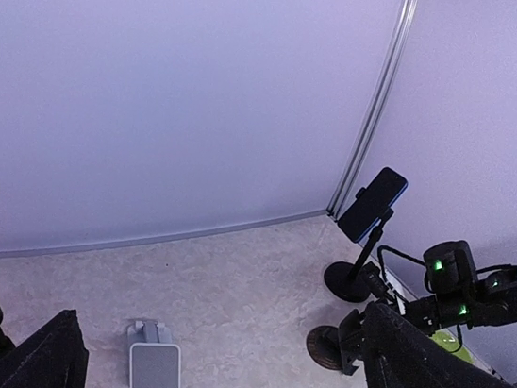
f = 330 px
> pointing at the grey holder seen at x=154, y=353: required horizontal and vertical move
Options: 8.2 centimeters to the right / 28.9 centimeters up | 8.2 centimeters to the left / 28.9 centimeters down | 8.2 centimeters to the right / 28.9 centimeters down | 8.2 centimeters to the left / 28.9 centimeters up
8.2 centimeters to the left / 28.9 centimeters down
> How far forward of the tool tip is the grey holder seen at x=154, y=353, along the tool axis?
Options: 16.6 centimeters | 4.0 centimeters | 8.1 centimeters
16.6 centimeters
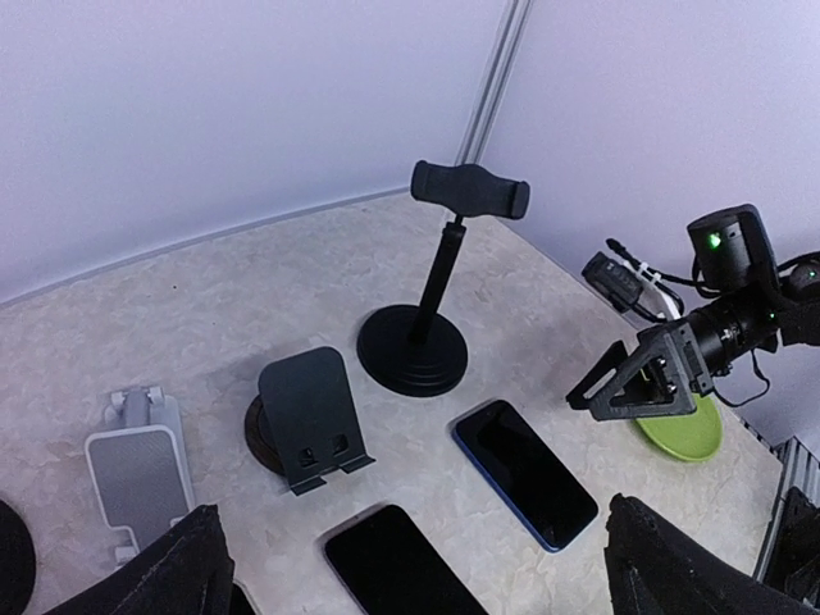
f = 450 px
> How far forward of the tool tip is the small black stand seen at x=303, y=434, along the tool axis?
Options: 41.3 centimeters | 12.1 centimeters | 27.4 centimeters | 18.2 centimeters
18.2 centimeters
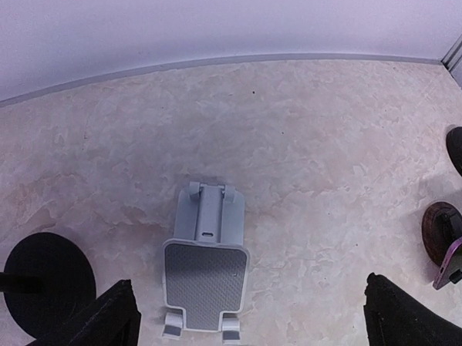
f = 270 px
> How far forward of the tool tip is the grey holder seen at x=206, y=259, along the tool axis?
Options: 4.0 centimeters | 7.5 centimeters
7.5 centimeters
